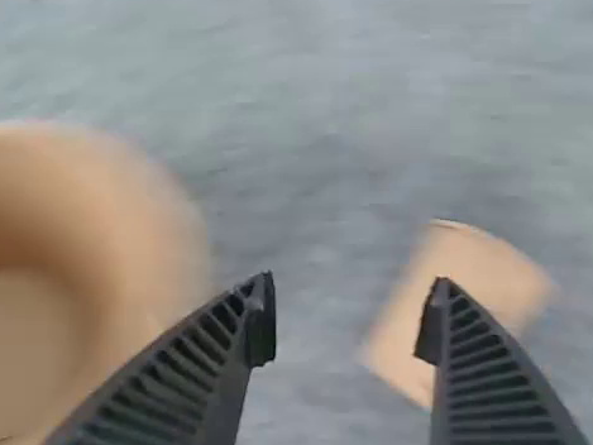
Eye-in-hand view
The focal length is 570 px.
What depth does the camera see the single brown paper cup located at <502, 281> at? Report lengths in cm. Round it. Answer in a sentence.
From where the picture was taken, the single brown paper cup located at <502, 281> is about 28 centimetres away.
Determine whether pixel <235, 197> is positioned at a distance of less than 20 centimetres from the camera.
no
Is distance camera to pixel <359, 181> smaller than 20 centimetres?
no
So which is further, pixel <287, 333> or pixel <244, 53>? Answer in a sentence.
Of the pair pixel <287, 333> and pixel <244, 53>, the one farther out is pixel <244, 53>.
